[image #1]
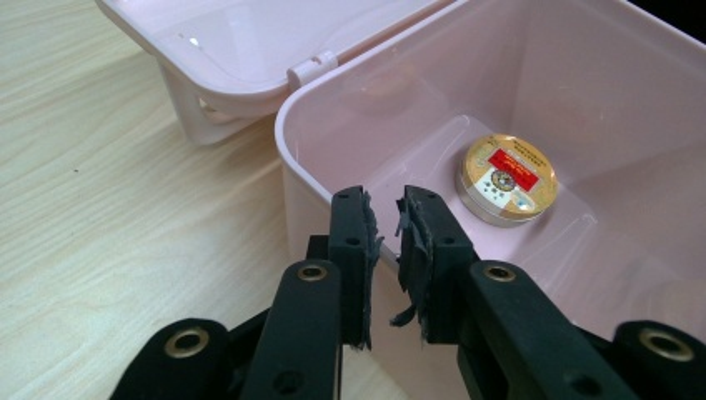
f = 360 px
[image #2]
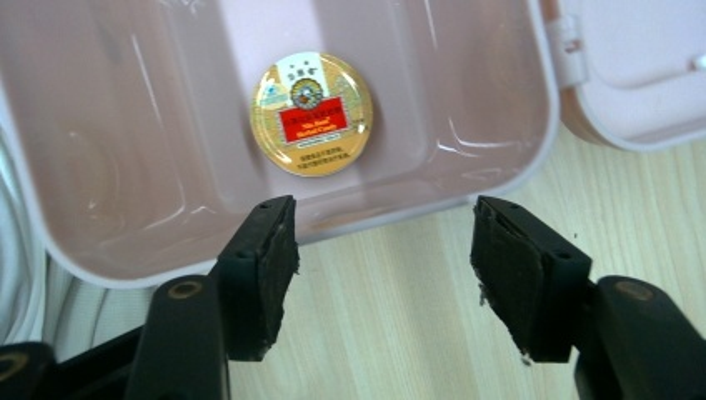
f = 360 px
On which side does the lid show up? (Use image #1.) left
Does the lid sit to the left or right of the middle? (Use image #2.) right
